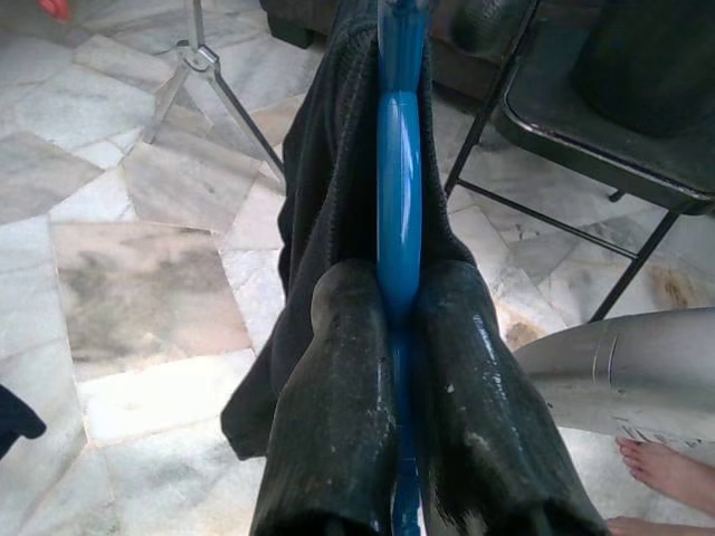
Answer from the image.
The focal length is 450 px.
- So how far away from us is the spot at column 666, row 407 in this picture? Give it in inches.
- 12.3 in or so.
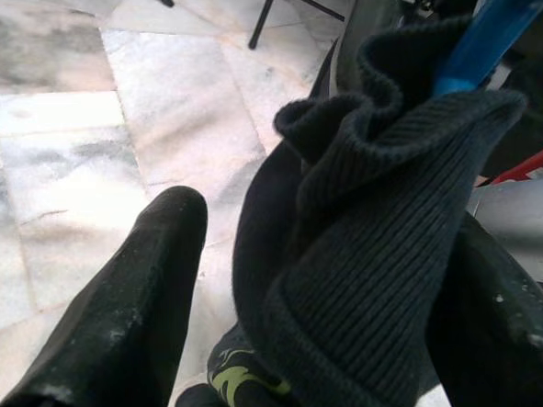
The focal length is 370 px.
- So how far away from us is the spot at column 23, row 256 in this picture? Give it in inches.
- 29.5 in or so.
